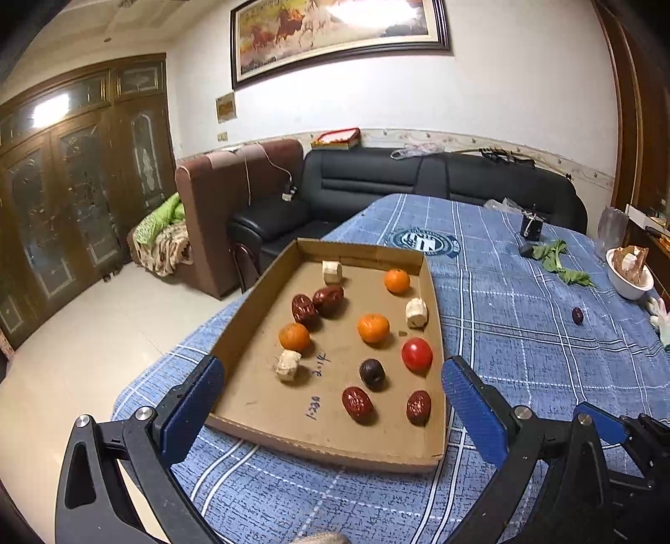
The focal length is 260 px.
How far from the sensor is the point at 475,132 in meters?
1.209

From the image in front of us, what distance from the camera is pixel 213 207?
134.0cm

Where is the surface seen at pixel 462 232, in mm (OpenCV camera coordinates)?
(292, -111, 524)

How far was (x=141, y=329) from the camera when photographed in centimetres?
141.6

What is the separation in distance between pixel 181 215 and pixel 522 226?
232.1cm

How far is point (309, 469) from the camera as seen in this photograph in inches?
6.21

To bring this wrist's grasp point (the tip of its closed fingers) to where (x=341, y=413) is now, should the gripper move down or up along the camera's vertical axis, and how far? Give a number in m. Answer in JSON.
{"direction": "down", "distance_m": 0.078}

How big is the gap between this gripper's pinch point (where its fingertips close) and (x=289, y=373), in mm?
106

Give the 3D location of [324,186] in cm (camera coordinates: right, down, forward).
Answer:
(-6.1, -61.9, 160.5)

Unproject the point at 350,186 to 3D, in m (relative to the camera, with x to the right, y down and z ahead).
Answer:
(0.105, -0.591, 1.523)

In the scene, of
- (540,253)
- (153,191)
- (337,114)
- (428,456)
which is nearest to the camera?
(428,456)

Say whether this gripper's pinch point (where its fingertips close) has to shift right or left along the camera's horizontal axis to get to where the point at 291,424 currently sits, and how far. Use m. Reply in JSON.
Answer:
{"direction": "left", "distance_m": 0.036}

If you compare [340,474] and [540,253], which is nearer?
[340,474]

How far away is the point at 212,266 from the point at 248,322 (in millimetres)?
1384

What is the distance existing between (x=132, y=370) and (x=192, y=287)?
829mm

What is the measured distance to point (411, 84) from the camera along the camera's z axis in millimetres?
1234

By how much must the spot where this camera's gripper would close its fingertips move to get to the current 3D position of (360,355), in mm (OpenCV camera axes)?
(28, 41, 124)

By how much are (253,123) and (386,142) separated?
125.8 centimetres

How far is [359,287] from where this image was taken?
355 millimetres

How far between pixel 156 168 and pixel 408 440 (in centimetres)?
360.0

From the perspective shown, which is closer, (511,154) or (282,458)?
(282,458)

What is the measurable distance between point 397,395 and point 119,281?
2.901 m

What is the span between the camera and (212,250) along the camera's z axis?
1.445m

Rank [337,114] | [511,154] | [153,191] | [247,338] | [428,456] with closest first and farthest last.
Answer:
1. [428,456]
2. [247,338]
3. [511,154]
4. [337,114]
5. [153,191]

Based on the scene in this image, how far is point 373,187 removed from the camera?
1.457 metres

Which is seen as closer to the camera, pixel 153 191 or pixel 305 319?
pixel 305 319

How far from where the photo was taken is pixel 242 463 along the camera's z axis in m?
0.156
